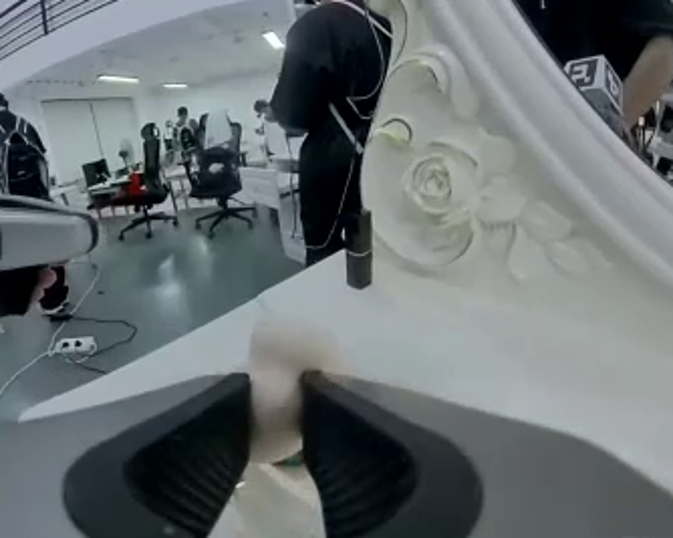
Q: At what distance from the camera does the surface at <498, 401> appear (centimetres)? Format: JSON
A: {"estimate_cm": 17.8}
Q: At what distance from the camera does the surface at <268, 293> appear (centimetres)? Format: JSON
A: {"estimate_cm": 29.5}
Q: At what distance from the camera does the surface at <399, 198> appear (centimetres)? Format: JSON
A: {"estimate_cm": 27.6}
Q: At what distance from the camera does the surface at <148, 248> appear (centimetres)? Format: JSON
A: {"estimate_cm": 261.6}
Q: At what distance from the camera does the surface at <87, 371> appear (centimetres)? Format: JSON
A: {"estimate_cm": 124.4}
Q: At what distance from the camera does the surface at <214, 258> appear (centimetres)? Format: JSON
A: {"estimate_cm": 236.6}
